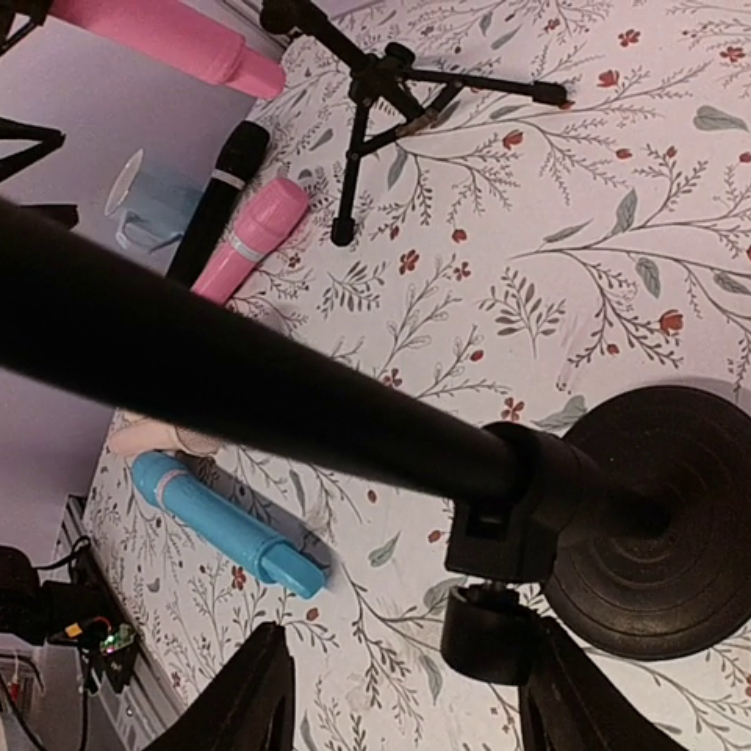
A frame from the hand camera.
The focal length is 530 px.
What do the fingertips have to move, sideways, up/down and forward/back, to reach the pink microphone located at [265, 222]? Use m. 0.109 m left, 0.020 m up, 0.373 m forward.
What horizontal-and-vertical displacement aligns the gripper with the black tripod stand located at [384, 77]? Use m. 0.009 m left, 0.129 m up.
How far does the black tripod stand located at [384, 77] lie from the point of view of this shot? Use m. Roughly 0.314 m.
